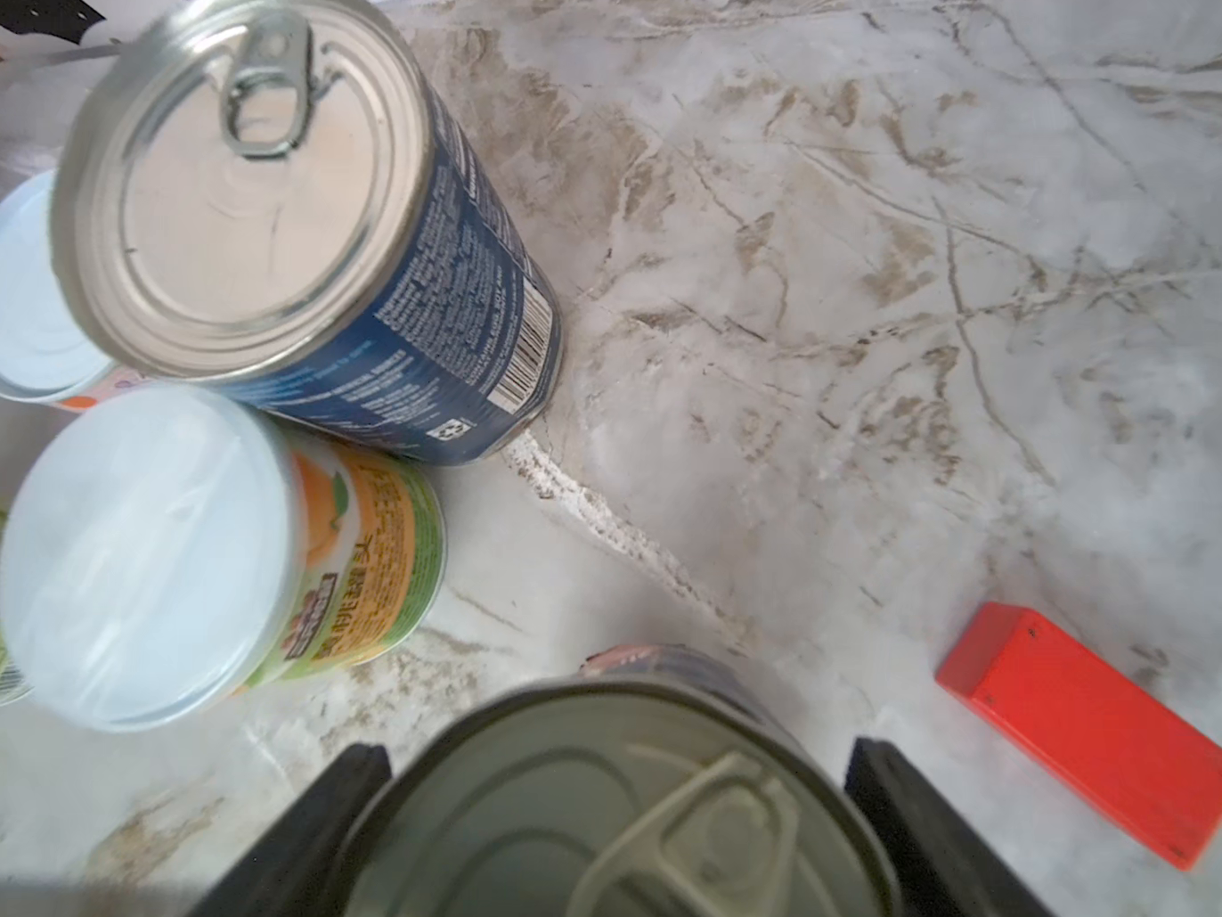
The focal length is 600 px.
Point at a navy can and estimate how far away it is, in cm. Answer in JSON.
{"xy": [292, 256], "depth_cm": 12.1}
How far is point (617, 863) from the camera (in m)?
0.07
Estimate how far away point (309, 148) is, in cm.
12.7
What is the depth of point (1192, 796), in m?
0.14
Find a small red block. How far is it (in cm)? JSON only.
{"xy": [1094, 728], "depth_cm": 15.1}
